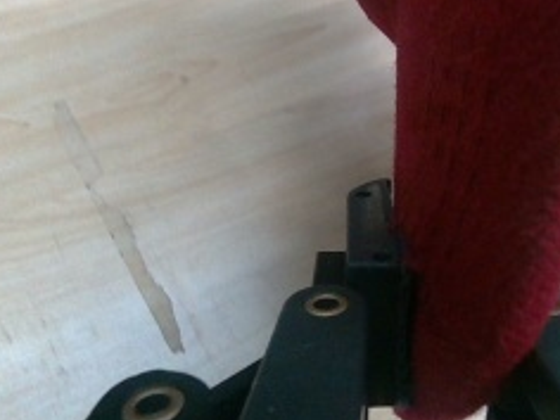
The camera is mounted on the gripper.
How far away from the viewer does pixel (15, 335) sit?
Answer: That's 215 mm.
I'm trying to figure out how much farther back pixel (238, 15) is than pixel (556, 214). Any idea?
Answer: Pixel (238, 15) is 263 mm farther back.
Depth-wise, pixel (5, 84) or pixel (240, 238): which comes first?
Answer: Pixel (240, 238) is in front.
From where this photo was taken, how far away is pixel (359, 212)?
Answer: 102 mm or so.
